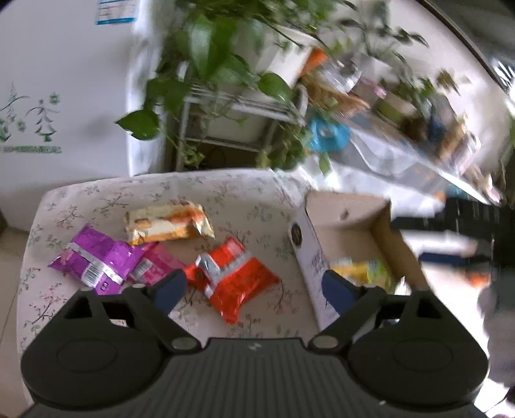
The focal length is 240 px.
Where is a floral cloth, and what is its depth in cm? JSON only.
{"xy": [249, 205], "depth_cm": 42.5}
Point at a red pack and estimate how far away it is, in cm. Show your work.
Position in the image: (229, 276)
Opposite edges: (205, 253), (250, 298)
Apparent size = sqrt((250 - 205)^2 + (298 - 253)^2) = 64 px
Real size: about 7.6 cm
Depth = focal length * real size / apparent size = 240 * 7.6 / 64 = 28.5 cm
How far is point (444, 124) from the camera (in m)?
0.677
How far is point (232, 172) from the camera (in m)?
0.489
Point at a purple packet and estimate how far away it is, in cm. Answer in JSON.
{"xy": [100, 261], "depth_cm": 23.6}
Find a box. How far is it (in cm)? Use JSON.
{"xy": [333, 227], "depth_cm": 40.3}
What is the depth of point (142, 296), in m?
0.084
